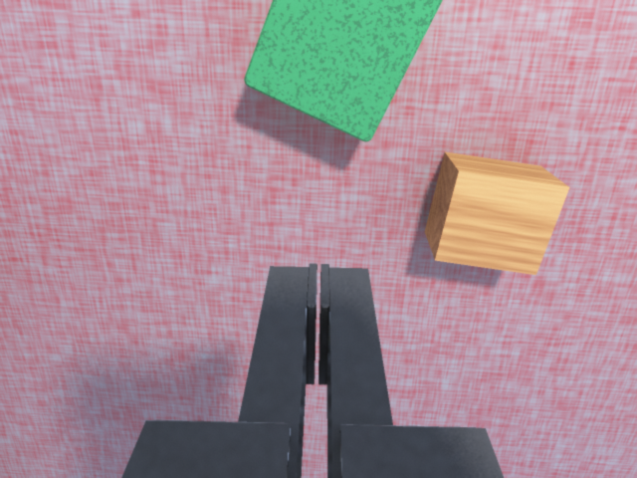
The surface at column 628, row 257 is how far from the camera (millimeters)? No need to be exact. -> 294 mm.
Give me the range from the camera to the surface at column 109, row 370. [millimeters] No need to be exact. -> 358 mm.
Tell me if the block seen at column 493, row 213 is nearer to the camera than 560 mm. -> Yes.
